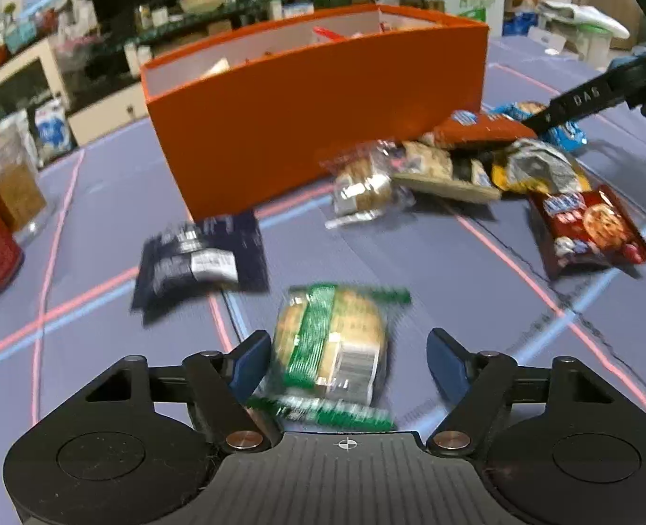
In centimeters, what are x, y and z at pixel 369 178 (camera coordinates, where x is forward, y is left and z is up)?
(21.7, -2.9, 5.3)

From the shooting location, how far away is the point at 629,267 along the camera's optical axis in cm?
16.9

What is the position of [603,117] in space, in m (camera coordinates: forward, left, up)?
(0.315, -0.354, 0.185)

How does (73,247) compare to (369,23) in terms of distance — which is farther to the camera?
(369,23)

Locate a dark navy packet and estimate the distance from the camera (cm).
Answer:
(201, 261), 19.1 cm

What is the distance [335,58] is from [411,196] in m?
0.106

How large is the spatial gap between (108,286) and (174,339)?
0.273ft

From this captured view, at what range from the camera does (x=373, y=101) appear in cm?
24.0

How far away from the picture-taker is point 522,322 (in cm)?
16.1

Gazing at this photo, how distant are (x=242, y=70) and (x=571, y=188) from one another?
23.3 centimetres

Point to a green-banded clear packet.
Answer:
[330,341]

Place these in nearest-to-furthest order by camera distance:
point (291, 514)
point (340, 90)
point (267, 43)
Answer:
point (291, 514)
point (340, 90)
point (267, 43)

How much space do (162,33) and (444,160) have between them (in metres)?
1.507

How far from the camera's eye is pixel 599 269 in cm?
17.4

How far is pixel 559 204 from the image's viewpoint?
0.585 ft

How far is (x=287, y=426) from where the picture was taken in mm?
145

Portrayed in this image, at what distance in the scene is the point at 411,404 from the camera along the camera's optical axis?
14.4cm

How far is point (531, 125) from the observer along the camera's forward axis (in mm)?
219

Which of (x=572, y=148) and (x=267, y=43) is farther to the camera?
(x=267, y=43)
